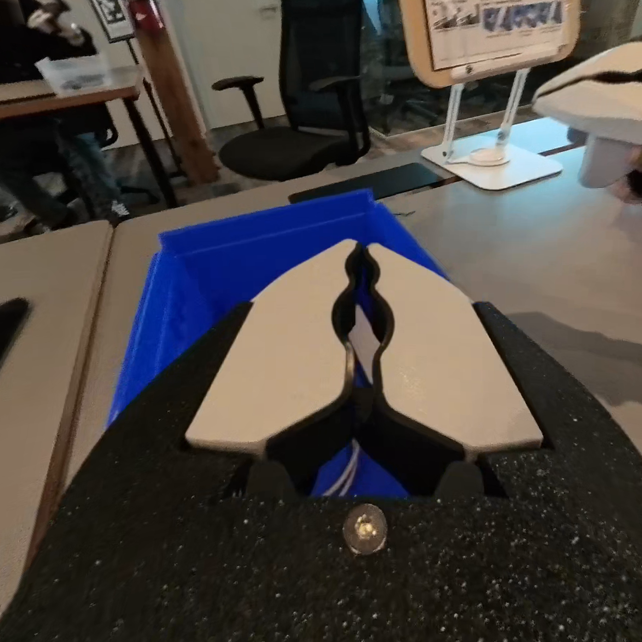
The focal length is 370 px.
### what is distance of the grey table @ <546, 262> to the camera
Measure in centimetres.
39.8 cm

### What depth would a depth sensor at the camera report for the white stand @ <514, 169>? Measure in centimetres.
56.7 cm

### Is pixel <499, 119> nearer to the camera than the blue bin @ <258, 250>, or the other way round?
the blue bin @ <258, 250>

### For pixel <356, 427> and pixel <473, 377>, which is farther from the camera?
pixel <356, 427>

